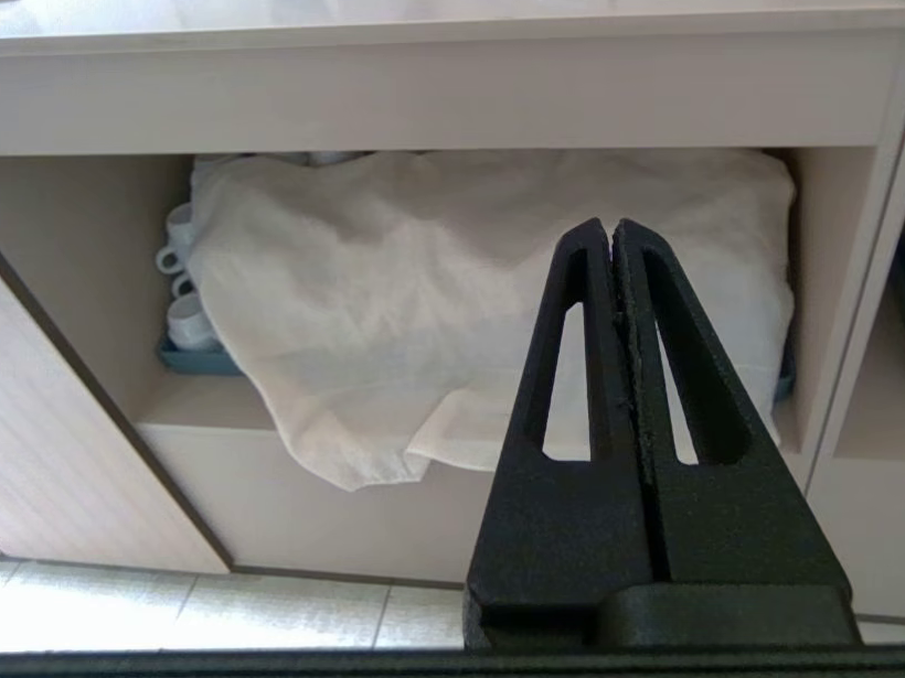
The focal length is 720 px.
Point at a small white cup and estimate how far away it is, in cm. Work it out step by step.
Pixel: (188, 323)
Endpoints: (176, 300), (200, 351)
Apparent size = √((200 − 176)² + (351 − 300)²) = 56 px
True size ≈ 7.2 cm
Distance from the camera = focal length × true size ÷ apparent size = 720 × 7.2 ÷ 56 = 92.6 cm
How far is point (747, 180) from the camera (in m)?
0.784
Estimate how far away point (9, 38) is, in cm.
53.3
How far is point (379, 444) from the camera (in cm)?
83.8
